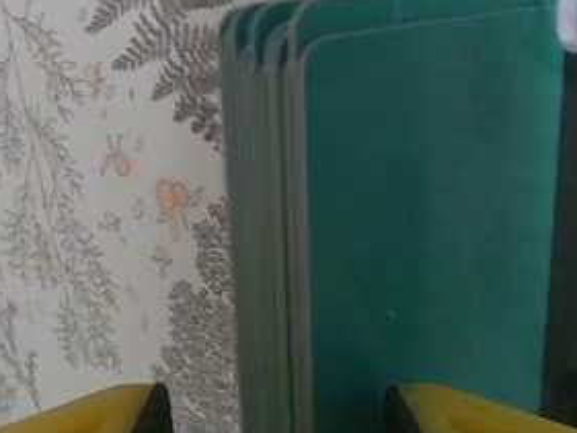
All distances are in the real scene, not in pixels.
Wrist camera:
How far are the spot at [95, 269] and the spot at [432, 306] from each other? Roughly 25.2 centimetres.
Where along the depth axis is the spot at [95, 269], counting from the camera? Depth: 32.8 centimetres.
Please report the distance between the lens and the spot at [255, 109]. About 8.1 centimetres.
how far is it the spot at [267, 241] to the spot at [292, 46] ~2.2 centimetres
16 centimetres: is the spot at [267, 241] farther than that from the camera? No.
